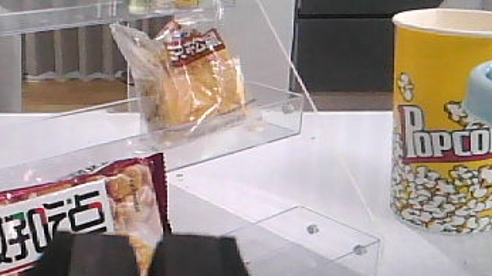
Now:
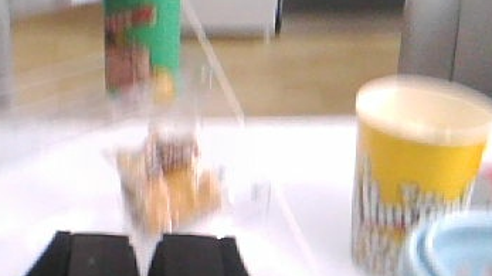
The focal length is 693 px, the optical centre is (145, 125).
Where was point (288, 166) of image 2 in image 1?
[316, 139]
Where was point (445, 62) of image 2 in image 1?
hidden
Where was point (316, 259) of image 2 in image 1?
[354, 210]
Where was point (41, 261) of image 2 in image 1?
on the gripper
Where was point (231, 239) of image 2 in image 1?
on the gripper
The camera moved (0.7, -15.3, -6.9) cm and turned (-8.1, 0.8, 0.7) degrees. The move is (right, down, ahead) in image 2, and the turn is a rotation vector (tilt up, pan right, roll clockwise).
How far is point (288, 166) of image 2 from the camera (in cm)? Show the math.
In image 1: (316, 139)
Lens distortion: small
Corrected for the turn = (316, 139) rotated by (8.1, -0.8, -0.7) degrees = (307, 39)
Shift in y = 39 - 166 = -127 px
Pixels from centre = 39 - 125 = -86 px
Depth = (focal length × move down - pixels from centre × move ahead) / shift = (693 × (-15.3) - (-86) × (-6.9)) / (-127) = (-10602.9 - 593.4) / (-127) = -11196.3 / (-127) = 88.2 cm
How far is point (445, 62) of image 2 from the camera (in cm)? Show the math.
In image 1: hidden, so can't triangulate
Estimated depth ≈ 173.6 cm
